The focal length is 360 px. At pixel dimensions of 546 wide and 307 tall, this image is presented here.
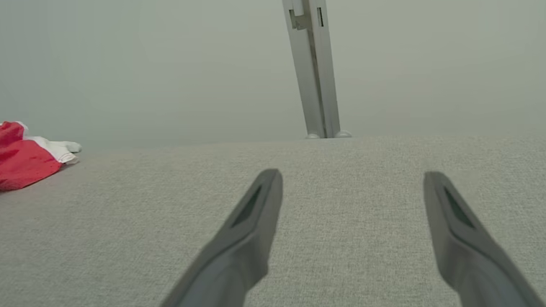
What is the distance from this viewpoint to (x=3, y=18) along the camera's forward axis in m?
0.855

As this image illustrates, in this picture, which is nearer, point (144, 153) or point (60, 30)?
point (144, 153)

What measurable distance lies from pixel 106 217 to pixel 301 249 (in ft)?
0.724

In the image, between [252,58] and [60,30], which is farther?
[60,30]

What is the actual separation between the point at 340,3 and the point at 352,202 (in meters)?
0.465

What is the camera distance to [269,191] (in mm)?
99

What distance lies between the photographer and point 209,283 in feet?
0.242

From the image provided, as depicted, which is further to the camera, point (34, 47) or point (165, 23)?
point (34, 47)

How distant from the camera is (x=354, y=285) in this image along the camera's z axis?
9.65 inches

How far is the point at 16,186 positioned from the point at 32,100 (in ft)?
1.731

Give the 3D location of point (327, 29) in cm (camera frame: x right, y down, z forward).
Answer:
(10.6, -24.1, 68.3)

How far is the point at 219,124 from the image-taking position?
85.0cm

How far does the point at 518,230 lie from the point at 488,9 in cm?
50.2

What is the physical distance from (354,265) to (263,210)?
0.630 feet

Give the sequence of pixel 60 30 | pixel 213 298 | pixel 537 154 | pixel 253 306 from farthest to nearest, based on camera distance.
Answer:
pixel 60 30
pixel 537 154
pixel 253 306
pixel 213 298

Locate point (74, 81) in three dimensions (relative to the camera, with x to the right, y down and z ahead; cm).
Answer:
(-44.7, -16.4, 89.7)

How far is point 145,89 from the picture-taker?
855mm

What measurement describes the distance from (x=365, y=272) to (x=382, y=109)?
536 mm

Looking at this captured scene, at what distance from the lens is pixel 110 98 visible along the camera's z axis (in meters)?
0.893

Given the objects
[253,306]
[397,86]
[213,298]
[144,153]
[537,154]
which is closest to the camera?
[213,298]

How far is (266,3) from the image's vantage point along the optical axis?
690 mm

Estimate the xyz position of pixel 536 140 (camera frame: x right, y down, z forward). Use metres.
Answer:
(0.302, -0.014, 0.361)

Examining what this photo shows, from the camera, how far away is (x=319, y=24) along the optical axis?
0.684m
